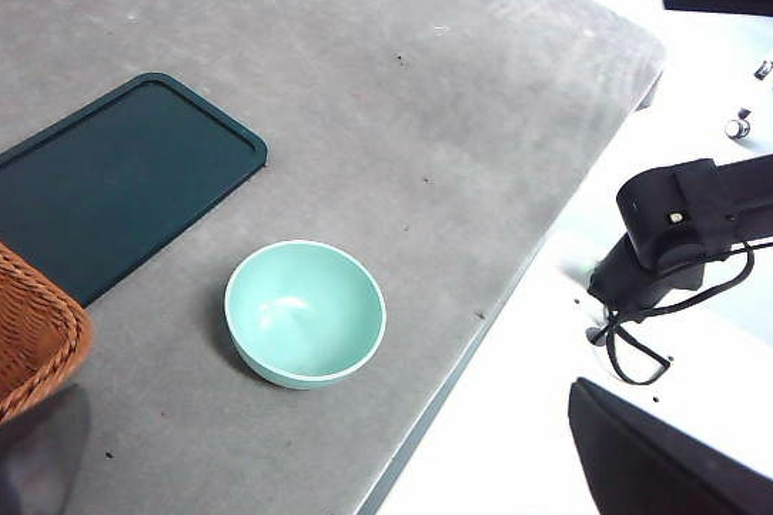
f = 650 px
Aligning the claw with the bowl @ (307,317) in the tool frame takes 2.1 cm left and 17.0 cm down.
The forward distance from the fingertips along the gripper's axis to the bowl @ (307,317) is 36.7 cm.
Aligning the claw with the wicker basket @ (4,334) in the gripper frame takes 23.1 cm left and 14.9 cm down.
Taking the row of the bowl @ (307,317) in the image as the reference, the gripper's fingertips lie below it.
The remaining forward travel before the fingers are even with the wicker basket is 30.2 cm.
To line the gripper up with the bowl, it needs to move 2.1 cm left.
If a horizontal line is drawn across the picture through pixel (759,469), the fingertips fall above it.
